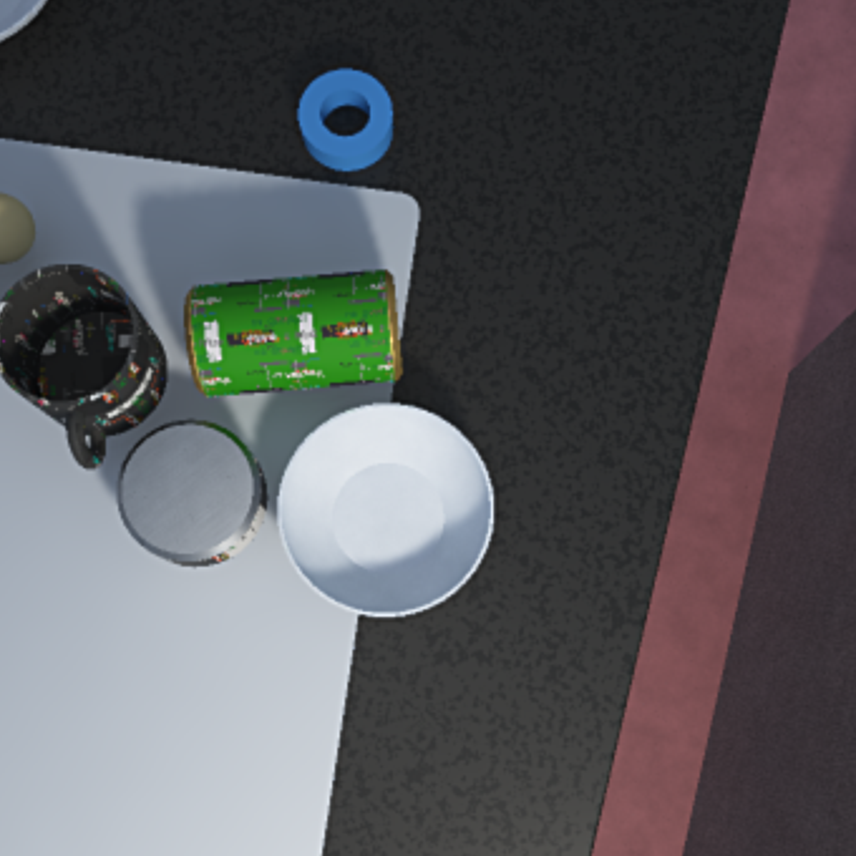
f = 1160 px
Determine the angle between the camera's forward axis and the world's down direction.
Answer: 14 degrees
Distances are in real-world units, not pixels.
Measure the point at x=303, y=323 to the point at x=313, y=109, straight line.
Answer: 6.5 inches
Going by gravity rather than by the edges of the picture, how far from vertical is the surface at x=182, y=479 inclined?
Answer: 90 degrees
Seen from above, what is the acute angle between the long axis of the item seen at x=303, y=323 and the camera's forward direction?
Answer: 87 degrees
